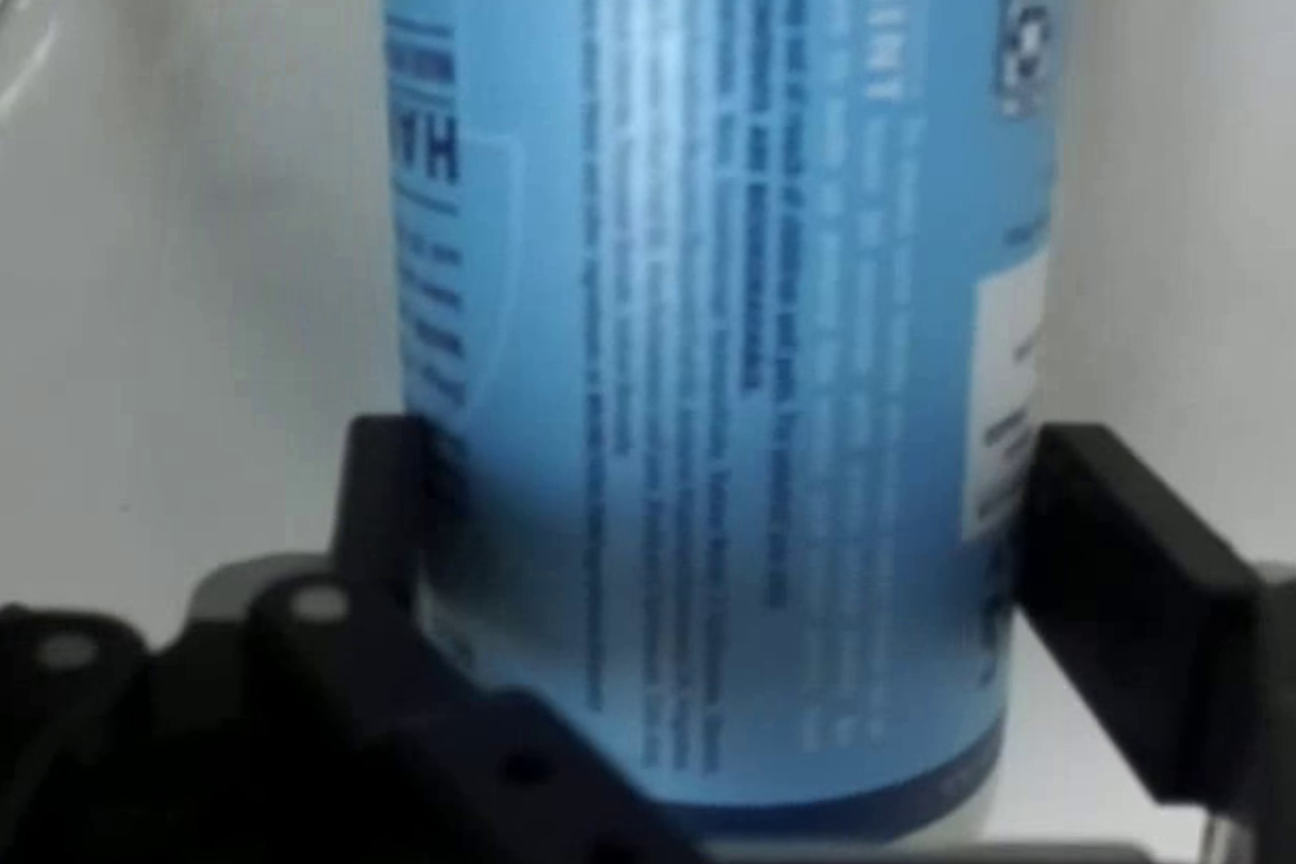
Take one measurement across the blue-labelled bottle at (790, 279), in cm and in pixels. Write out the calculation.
Physical size ≈ 6.3 cm
Opposite edges: (393, 268), (1044, 287)
Apparent size = √((1044 - 393)² + (287 - 268)²) = 651 px
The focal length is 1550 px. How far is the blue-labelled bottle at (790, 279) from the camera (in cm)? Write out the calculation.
Distance from the camera = focal length · physical size / apparent size = 1550 · 6.3 / 651 = 15.0 cm
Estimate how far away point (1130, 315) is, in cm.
21.1
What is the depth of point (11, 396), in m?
0.20
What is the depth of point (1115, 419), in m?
0.22
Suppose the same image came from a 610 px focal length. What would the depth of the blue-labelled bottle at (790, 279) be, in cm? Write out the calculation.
Distance from the camera = focal length · physical size / apparent size = 610 · 6.3 / 651 = 5.9 cm
